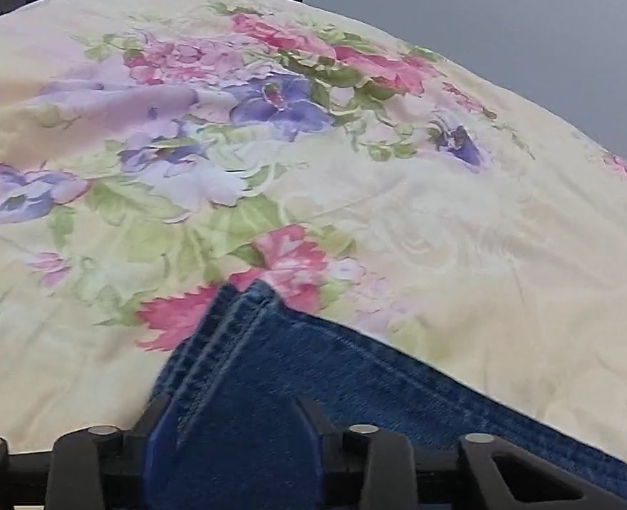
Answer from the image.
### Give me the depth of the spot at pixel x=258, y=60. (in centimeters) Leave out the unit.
51.3

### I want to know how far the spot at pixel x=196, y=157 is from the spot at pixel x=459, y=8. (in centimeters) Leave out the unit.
157.9

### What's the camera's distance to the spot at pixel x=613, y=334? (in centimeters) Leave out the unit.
36.2

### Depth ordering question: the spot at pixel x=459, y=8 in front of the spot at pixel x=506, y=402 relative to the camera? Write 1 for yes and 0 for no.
0

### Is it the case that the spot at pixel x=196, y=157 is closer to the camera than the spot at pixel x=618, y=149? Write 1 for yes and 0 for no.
1

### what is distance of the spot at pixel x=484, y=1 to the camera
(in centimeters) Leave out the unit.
156.7

